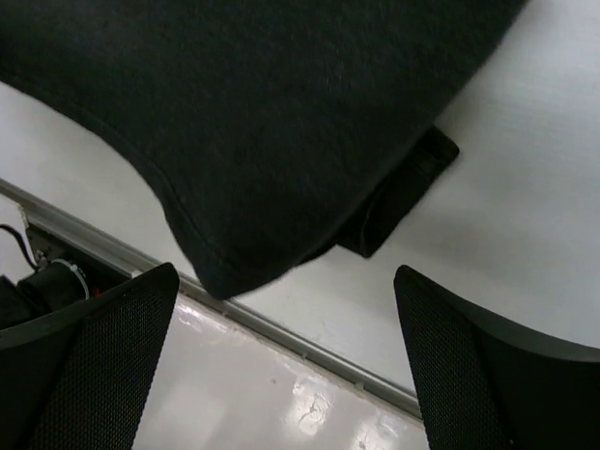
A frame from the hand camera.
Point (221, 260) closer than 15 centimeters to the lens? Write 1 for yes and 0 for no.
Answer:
0
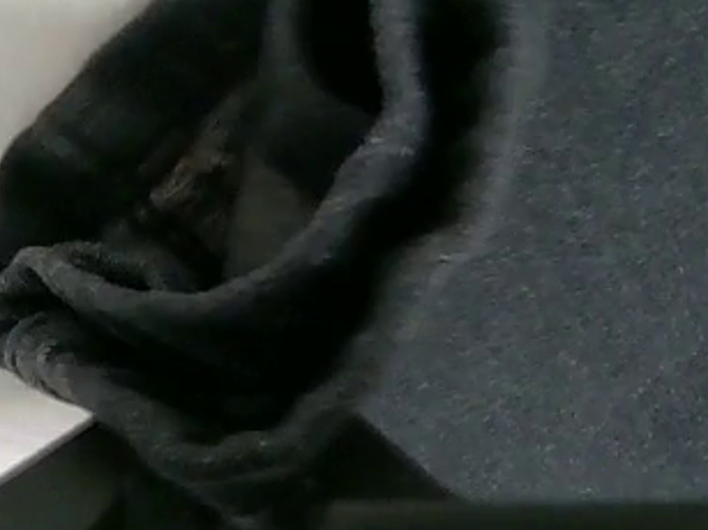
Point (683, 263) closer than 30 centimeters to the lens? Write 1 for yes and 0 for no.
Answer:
1
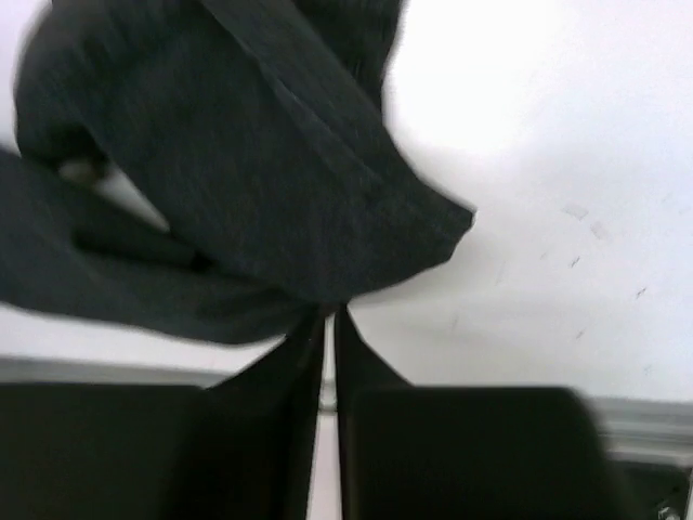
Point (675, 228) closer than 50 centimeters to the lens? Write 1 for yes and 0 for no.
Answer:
1
